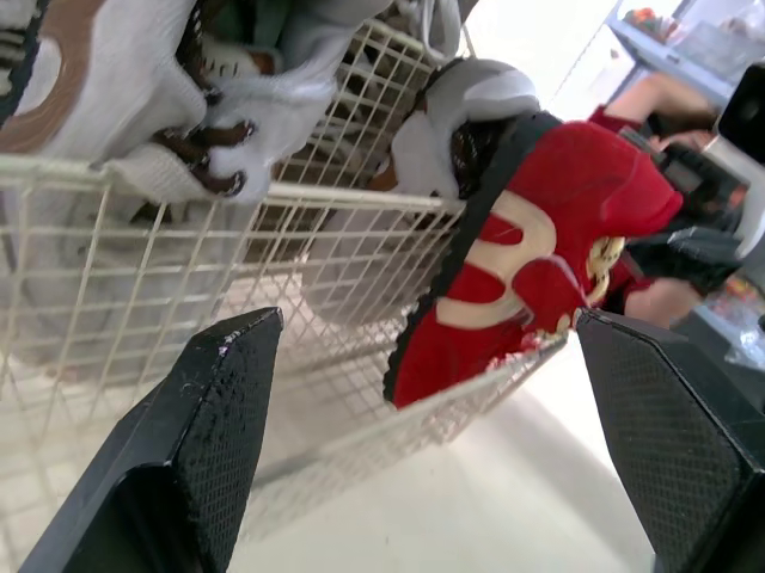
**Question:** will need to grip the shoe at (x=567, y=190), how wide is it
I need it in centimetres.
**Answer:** approx. 6.2 centimetres

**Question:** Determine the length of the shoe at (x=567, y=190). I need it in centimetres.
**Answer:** approx. 15.8 centimetres

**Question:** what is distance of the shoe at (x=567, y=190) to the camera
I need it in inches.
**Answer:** approx. 7.3 inches

